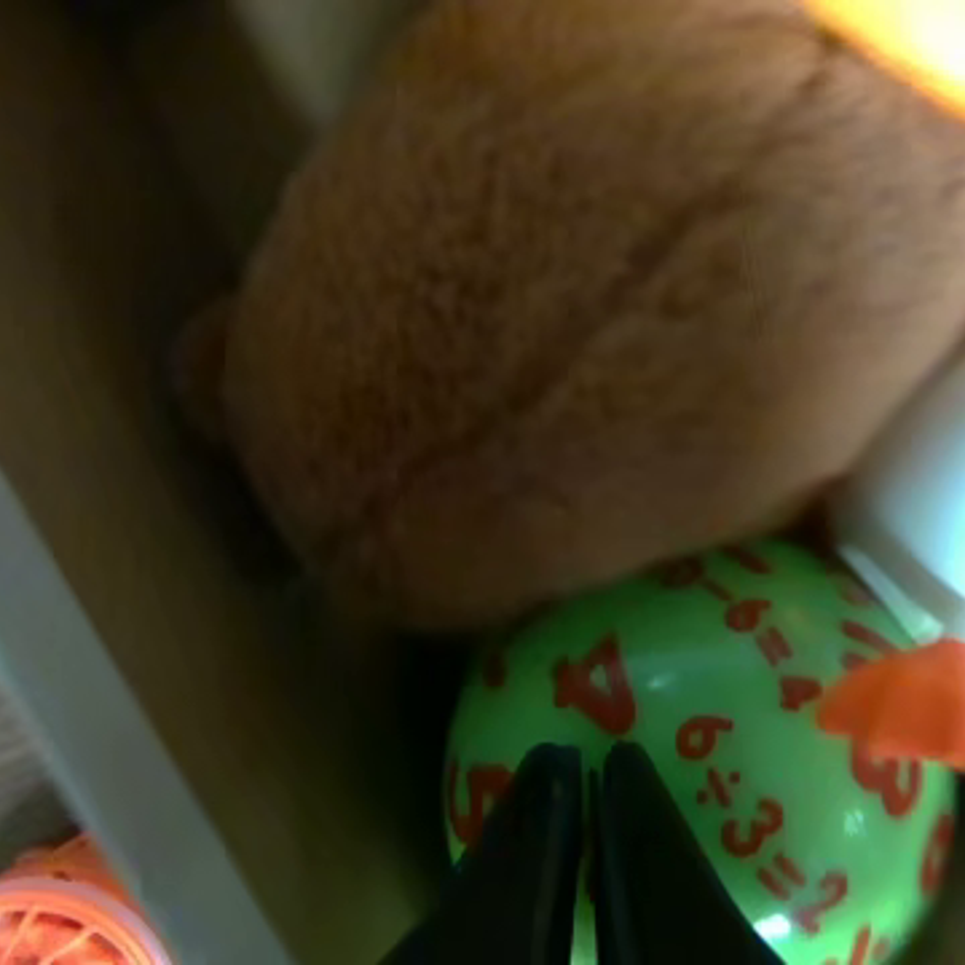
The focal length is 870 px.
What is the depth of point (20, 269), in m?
0.094
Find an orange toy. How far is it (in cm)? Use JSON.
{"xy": [52, 915], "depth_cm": 16.3}
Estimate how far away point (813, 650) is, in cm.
9.4
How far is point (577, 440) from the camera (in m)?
0.093
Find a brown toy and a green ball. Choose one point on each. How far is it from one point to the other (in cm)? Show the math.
Brown toy: at (636, 253), depth ≈ 9.1 cm
Green ball: at (684, 666), depth ≈ 9.3 cm
Offset in the image plane ≈ 4.4 cm
Depth offset = 9.3 - 9.1 = 0.2 cm
Straight-line distance = √(offset in the image plane² + depth offset²) = √(4.4² + 0.2²) = 4.4 cm
